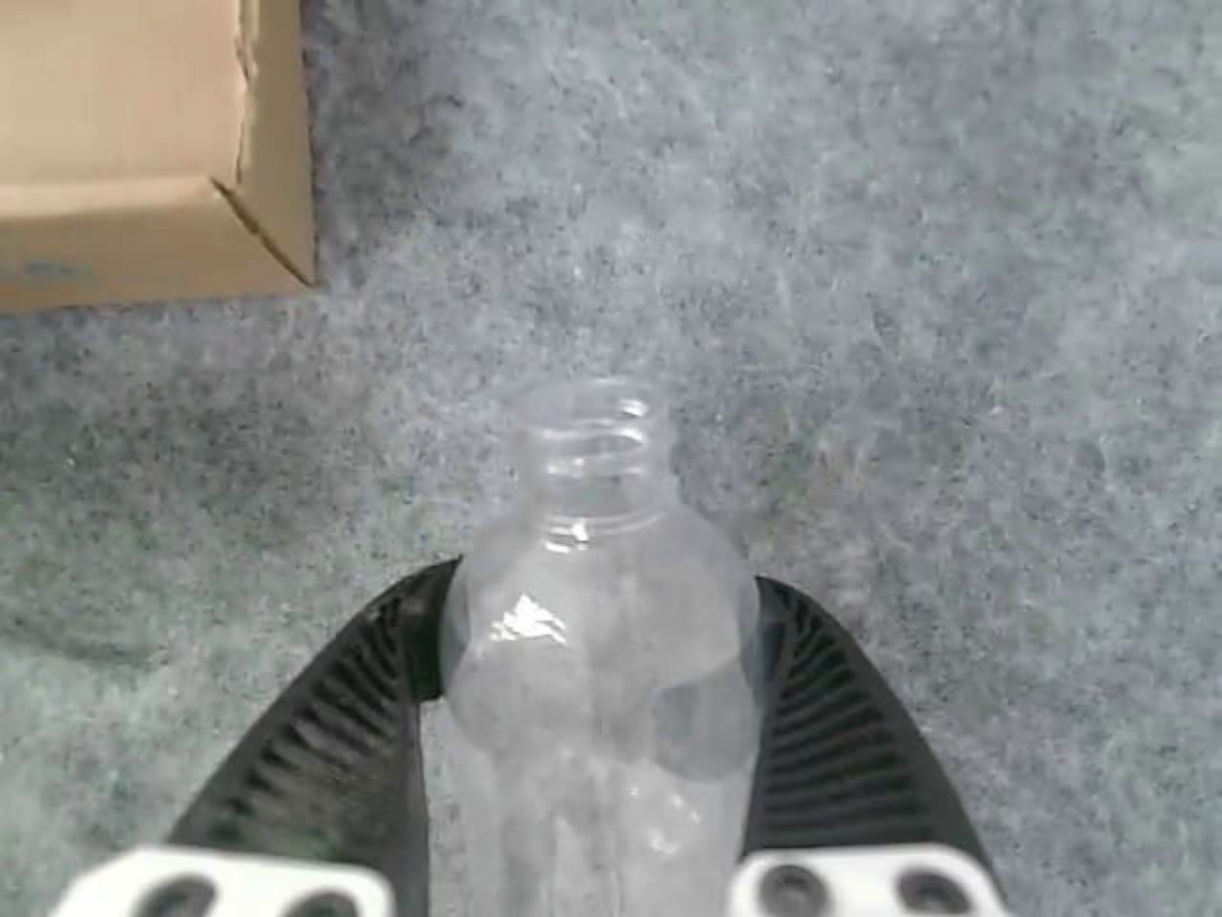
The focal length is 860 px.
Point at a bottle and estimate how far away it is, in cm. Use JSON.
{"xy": [604, 679], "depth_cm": 12.3}
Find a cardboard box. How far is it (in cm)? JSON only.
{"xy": [155, 123], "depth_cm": 18.8}
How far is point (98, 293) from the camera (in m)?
0.172
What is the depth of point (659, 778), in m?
0.127
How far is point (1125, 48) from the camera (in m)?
0.218
